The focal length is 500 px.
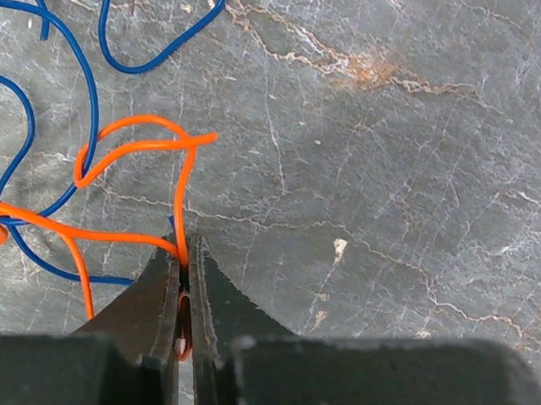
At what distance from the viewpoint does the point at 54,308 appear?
14.6 centimetres

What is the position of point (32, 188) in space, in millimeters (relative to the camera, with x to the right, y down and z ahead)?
(-69, -4, 136)

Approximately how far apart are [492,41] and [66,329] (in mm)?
162

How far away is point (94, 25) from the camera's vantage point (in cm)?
13.1

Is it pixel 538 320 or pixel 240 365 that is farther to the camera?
pixel 538 320

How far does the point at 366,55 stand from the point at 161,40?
0.205ft

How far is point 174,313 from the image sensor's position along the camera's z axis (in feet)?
0.288

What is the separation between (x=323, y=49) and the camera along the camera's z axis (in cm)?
15.1

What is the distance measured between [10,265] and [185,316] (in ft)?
0.249

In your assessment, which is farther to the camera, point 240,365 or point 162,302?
point 162,302

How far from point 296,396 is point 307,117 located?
129mm

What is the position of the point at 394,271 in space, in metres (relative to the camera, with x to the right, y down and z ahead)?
(0.041, 0.023, 0.176)

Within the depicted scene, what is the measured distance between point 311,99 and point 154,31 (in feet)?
0.168

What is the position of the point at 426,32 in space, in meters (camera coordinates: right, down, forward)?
(0.047, -0.052, 0.159)

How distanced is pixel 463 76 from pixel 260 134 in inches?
2.66

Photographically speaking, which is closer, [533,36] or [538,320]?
[533,36]

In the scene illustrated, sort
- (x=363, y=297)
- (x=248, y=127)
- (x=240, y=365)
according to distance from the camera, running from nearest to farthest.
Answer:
(x=240, y=365)
(x=248, y=127)
(x=363, y=297)

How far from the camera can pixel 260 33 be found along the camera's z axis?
0.145 meters

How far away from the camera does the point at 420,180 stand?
0.170 m

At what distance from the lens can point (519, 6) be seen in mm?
166

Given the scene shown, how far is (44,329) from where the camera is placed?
147 mm

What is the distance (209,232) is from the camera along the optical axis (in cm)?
15.5

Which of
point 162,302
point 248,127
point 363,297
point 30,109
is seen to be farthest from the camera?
point 363,297
